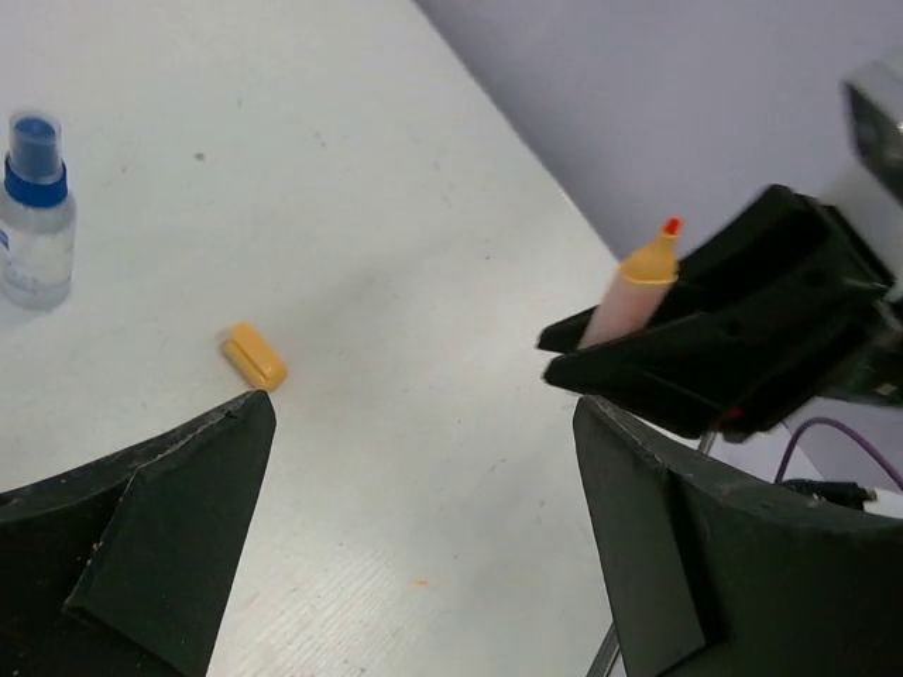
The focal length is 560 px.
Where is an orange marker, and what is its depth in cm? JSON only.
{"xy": [644, 278], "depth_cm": 20.9}
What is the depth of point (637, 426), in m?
0.116
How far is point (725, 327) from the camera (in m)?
0.215
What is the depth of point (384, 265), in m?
0.465
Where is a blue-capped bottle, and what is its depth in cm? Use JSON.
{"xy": [35, 198], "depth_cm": 24.0}
